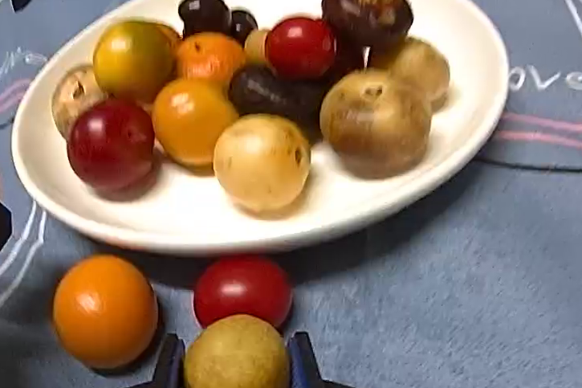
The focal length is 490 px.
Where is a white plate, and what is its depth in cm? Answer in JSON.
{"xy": [181, 212], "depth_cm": 20.9}
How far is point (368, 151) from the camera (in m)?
0.18
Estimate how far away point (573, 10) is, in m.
0.26
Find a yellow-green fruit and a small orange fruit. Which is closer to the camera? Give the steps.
Yellow-green fruit: pixel (238, 365), depth ≈ 10.4 cm
Small orange fruit: pixel (105, 303), depth ≈ 15.5 cm
Depths: 10.4 < 15.5
Answer: yellow-green fruit
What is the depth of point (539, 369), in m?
0.13
